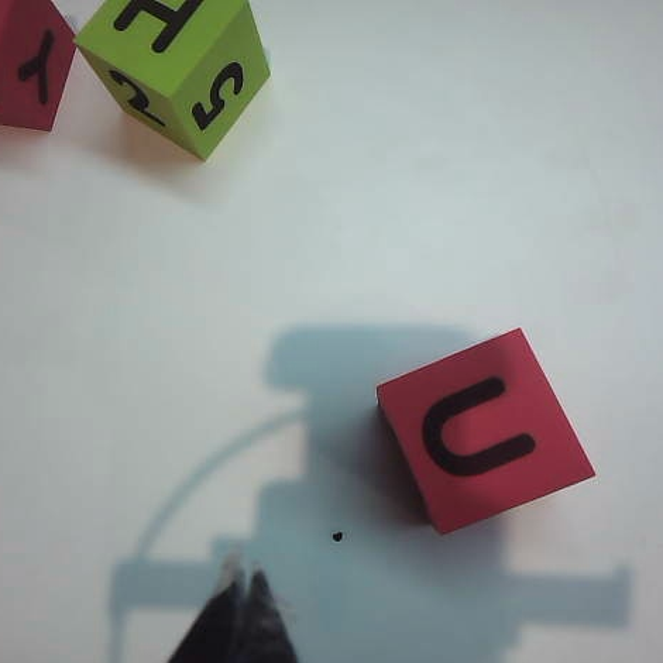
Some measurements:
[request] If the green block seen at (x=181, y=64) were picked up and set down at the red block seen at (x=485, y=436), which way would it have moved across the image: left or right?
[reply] Right
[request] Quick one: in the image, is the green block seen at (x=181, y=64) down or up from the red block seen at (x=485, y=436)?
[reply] Up
